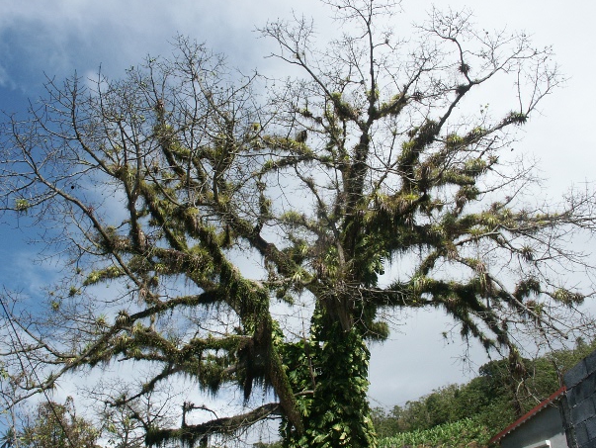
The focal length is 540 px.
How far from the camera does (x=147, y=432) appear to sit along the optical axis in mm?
12094

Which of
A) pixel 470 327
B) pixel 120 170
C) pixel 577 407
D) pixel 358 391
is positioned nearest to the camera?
pixel 577 407

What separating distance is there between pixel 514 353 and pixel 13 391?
9.24 meters

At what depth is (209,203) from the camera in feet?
30.1

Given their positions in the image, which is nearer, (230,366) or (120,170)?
(120,170)

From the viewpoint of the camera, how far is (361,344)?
1059 cm

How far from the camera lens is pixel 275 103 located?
401 inches

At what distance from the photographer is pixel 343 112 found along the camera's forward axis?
12.2 meters

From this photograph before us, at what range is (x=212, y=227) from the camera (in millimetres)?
8767

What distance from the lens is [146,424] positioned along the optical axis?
13.2m

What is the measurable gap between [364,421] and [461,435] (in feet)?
47.5

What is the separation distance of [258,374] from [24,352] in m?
4.08

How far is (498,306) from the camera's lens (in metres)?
10.2

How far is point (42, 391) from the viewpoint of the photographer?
29.0 ft

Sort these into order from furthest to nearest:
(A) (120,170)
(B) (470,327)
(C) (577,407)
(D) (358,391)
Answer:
(B) (470,327) → (D) (358,391) → (A) (120,170) → (C) (577,407)

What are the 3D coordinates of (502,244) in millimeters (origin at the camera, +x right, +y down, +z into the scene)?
(4162, 422, 10861)

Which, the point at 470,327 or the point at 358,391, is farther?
the point at 470,327

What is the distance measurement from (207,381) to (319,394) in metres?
2.54

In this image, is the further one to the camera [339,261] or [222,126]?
[339,261]

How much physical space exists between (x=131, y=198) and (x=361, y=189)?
4.83 meters

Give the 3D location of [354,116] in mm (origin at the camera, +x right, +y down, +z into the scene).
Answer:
(1265, -2416, 12064)

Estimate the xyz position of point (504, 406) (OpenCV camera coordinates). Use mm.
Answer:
(8038, 7115, 20777)

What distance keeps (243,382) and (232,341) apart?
1161mm
